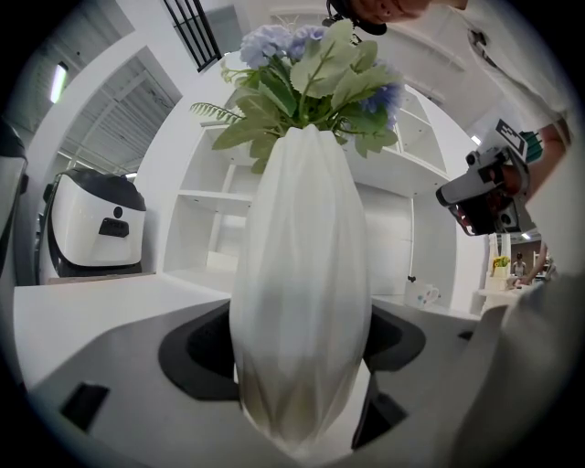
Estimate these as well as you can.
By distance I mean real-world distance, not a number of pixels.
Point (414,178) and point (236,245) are 82.1 centimetres apart.
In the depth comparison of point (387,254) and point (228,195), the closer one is point (228,195).
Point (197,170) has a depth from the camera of 39.8 centimetres.
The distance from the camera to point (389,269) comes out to 57.2 centimetres.
